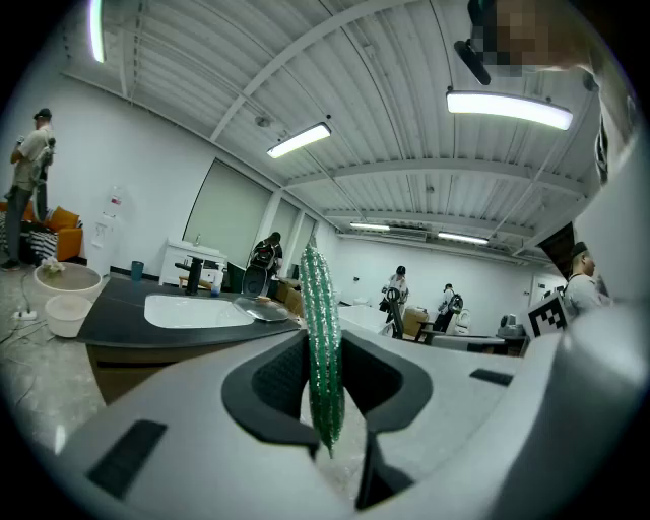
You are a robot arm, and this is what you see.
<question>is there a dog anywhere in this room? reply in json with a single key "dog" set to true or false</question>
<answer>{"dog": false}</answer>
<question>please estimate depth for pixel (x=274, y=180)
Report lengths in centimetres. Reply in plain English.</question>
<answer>In camera coordinates, pixel (x=274, y=180) has a depth of 331 cm.</answer>
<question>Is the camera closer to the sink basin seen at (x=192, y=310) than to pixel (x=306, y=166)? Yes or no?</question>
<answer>yes</answer>
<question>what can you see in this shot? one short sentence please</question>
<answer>a sparkly green cucumber-like object in a dark gripper, a counter with a white sink, some tubs, an orange seat, ceiling lights and several people in a white room.</answer>
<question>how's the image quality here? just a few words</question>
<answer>fisheye view, dark corners, slightly soft, greenish tint</answer>
